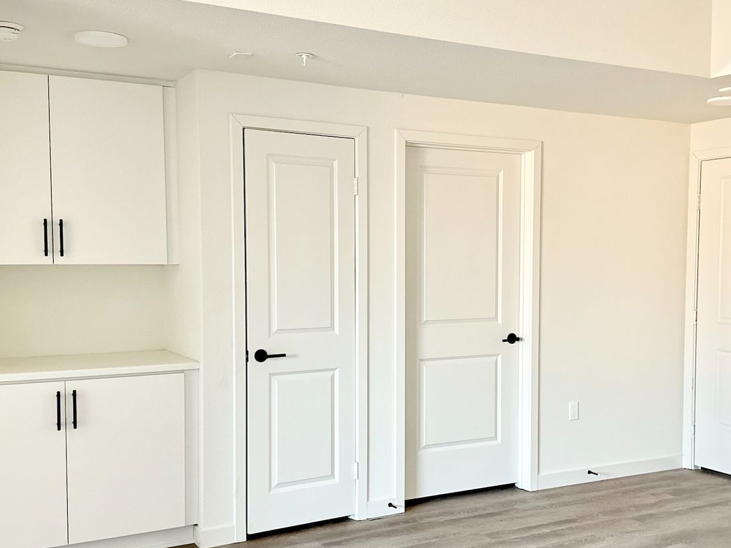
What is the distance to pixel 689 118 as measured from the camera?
17.2 ft

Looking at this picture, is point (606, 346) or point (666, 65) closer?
point (666, 65)

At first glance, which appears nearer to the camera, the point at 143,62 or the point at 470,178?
the point at 143,62

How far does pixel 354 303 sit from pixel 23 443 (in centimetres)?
170

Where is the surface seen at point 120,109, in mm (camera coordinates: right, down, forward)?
(-1178, -793, 4199)

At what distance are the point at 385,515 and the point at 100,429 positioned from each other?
1575 mm

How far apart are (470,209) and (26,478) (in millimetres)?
2697

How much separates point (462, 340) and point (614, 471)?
1.38m

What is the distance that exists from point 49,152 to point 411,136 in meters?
1.82

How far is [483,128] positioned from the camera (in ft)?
15.8

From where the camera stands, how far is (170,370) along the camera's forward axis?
13.3 feet

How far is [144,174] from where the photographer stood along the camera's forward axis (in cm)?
425

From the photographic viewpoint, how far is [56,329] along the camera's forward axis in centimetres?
441

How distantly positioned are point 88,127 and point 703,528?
12.0 feet

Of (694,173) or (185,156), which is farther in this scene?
(694,173)

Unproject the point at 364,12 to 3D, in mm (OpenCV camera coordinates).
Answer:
(-1, -1005, 3302)

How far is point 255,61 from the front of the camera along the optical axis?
3866 millimetres

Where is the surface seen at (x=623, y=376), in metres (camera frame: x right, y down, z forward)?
(1.65, 0.66, 5.31)

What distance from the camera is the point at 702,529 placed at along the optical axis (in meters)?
4.22

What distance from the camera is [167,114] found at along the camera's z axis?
4.32m

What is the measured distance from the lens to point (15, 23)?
329 centimetres
